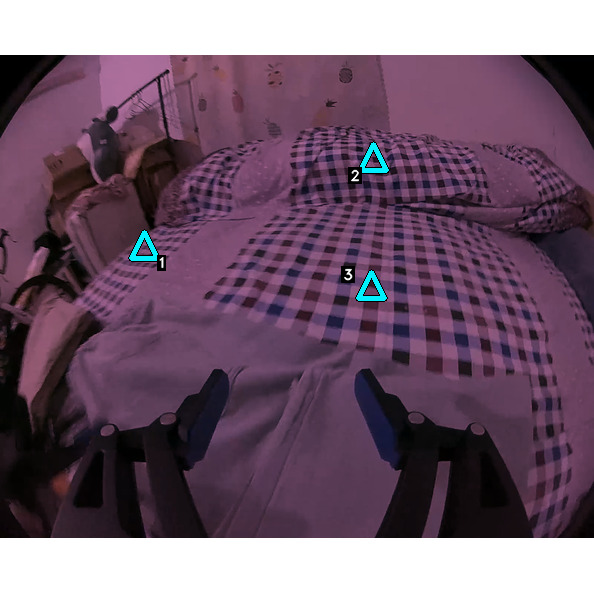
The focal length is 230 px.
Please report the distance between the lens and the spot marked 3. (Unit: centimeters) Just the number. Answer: 37.1
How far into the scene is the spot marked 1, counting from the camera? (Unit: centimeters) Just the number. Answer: 66.7
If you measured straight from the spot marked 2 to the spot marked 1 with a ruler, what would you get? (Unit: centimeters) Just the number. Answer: 81.0
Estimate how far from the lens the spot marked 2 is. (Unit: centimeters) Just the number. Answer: 53.2
